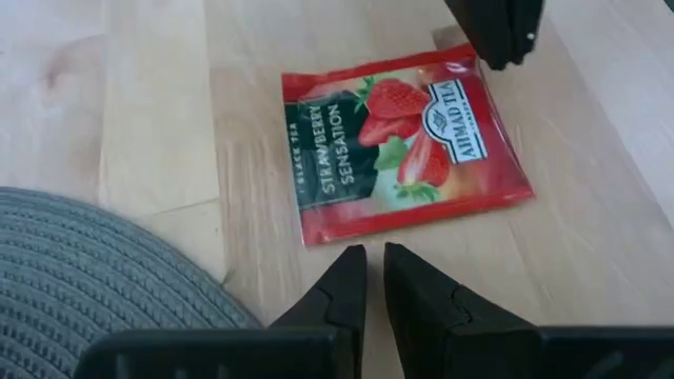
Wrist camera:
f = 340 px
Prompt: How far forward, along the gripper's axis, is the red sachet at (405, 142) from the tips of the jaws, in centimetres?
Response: About 2.3 centimetres.

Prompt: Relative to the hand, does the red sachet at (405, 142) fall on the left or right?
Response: That's right.

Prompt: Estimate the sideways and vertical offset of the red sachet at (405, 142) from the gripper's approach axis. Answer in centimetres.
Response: You'd move 1.3 centimetres right and 3.1 centimetres up.

